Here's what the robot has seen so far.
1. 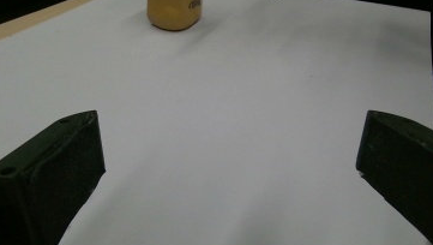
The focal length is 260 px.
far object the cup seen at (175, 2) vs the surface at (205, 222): cup seen at (175, 2)
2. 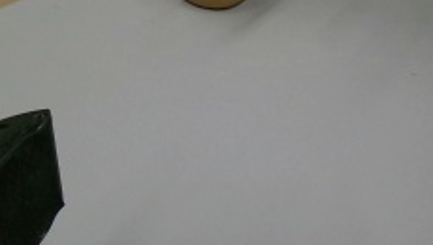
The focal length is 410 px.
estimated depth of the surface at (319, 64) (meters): 0.331
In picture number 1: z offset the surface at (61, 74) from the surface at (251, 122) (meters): 0.041
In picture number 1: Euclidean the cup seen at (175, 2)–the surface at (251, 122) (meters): 0.203
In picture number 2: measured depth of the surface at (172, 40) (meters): 0.361
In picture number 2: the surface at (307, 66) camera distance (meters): 0.329
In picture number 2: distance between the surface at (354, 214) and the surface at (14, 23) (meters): 0.341
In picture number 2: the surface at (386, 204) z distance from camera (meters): 0.219
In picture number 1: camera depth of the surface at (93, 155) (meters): 0.087
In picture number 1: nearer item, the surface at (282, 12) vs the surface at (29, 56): surface at (29, 56)
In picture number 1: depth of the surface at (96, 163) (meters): 0.089
